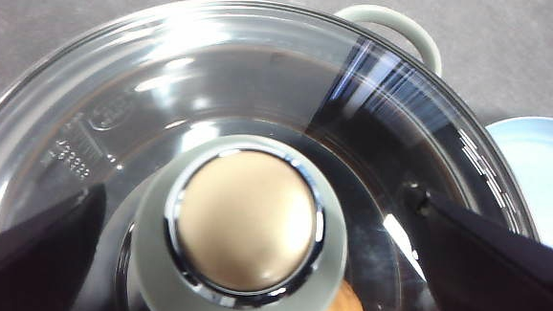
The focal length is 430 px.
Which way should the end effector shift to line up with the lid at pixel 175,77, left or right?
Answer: Left, as far as I can tell.
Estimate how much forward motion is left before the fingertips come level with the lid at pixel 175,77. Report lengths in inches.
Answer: It's 4.1 in.
